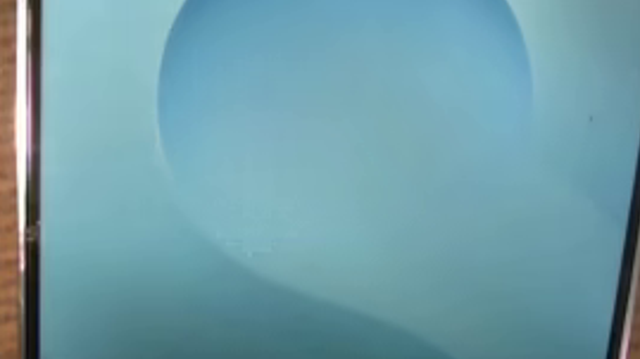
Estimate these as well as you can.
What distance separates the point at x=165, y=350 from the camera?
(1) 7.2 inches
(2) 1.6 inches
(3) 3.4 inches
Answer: 3
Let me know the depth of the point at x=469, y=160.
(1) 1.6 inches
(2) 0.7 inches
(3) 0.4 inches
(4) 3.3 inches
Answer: 4
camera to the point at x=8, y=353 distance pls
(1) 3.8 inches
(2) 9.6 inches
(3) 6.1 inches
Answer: 1
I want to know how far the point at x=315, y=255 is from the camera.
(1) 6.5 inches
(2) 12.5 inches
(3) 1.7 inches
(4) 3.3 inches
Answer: 4
